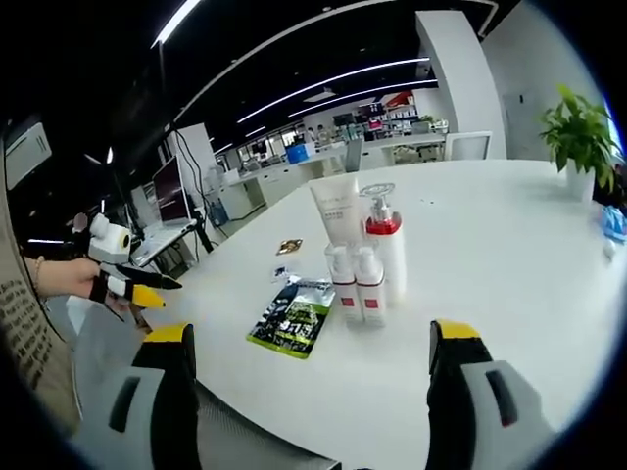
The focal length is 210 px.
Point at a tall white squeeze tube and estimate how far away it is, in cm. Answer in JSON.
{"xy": [336, 195], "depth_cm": 23.7}
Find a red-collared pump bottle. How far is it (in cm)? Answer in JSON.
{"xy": [384, 224], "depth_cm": 21.7}
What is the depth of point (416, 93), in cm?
407.1
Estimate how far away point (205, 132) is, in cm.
406.5
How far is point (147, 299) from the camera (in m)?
0.197
